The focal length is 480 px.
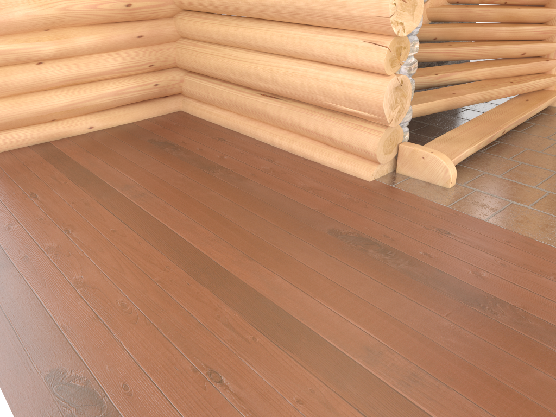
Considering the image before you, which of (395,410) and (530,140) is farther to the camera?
(530,140)

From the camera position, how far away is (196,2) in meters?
5.15

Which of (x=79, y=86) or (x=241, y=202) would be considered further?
(x=79, y=86)

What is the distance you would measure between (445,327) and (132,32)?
15.2 feet

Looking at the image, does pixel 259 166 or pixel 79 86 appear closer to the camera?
pixel 259 166

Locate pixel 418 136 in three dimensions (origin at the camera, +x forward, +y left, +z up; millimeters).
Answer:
(5091, -1490, 761)

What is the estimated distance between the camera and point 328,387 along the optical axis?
2.19 m

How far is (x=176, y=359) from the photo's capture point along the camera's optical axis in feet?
7.75

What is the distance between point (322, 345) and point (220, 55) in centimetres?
377

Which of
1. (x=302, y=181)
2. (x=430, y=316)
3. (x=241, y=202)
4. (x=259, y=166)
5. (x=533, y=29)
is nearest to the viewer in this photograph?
(x=430, y=316)

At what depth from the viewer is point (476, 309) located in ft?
8.63

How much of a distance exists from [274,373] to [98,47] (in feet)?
14.2

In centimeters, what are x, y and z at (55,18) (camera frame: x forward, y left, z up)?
(480, 222, 190)

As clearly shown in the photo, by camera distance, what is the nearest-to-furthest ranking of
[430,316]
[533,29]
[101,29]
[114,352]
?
1. [114,352]
2. [430,316]
3. [101,29]
4. [533,29]

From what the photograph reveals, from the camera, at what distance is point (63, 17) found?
485 cm

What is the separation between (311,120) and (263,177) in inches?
29.4

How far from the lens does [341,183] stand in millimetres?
4100

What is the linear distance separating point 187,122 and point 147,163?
1.25 m

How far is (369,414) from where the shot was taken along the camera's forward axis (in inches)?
80.9

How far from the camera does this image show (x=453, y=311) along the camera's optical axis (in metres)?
2.63

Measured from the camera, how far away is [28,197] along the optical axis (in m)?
4.01

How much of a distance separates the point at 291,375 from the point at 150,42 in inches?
181

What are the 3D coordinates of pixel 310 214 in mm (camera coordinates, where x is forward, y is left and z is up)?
(3637, -244, -43)
